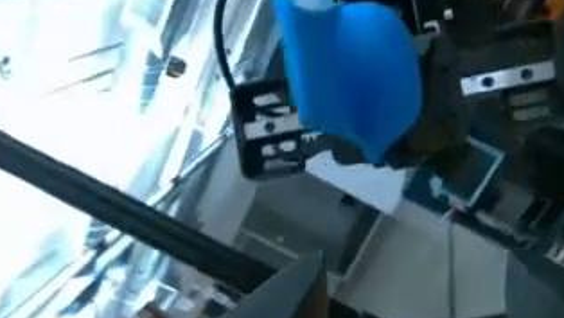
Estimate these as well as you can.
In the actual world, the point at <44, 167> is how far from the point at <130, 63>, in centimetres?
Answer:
around 375.7 cm
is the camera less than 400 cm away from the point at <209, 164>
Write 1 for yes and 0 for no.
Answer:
0
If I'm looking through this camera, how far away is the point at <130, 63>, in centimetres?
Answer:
around 431.4 cm
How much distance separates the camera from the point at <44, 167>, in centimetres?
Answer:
around 70.5 cm
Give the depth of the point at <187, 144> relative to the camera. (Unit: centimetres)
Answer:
around 515.6 cm
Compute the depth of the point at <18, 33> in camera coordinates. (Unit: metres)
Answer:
around 3.248 m
